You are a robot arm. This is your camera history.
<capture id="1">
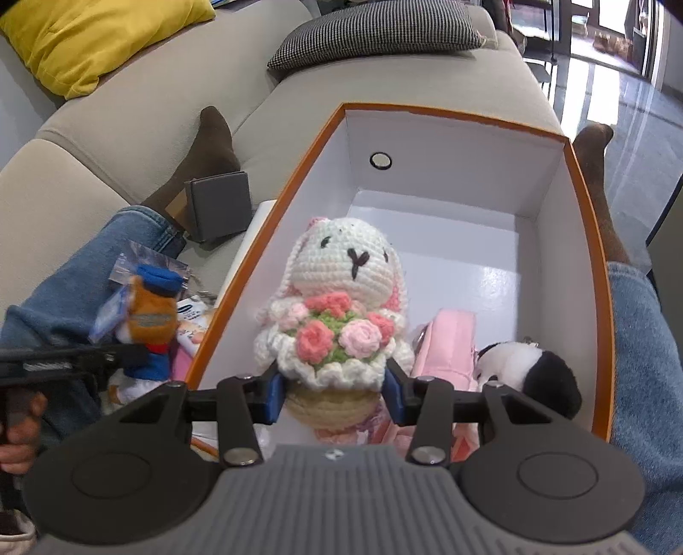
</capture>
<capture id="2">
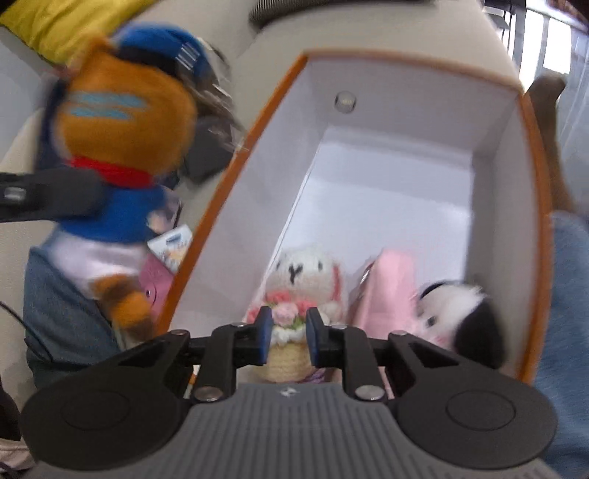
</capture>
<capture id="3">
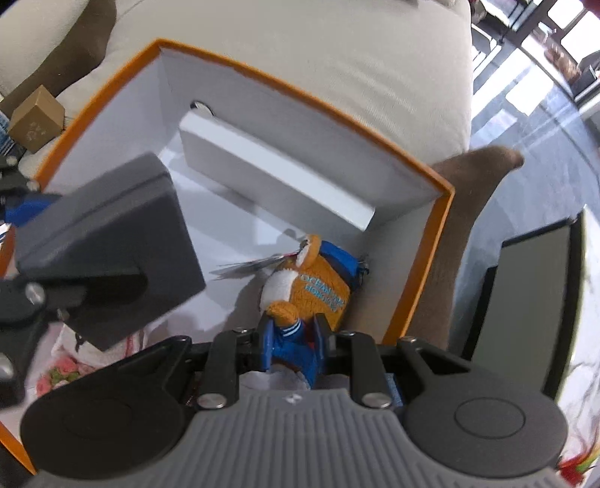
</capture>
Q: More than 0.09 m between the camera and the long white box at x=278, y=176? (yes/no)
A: yes
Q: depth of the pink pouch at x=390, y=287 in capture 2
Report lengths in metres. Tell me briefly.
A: Maybe 0.157 m.
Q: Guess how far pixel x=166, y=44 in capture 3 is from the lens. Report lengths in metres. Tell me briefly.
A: Close to 0.162 m.
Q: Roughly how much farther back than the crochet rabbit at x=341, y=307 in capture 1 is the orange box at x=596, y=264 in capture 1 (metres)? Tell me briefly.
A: Looks like 0.026 m.
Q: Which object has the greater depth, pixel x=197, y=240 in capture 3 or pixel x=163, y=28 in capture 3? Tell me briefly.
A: That would be pixel x=163, y=28 in capture 3.
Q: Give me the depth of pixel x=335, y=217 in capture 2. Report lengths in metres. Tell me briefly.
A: Maybe 0.270 m.
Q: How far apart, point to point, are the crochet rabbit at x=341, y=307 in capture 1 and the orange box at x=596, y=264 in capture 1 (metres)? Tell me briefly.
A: They're about 0.161 m apart.
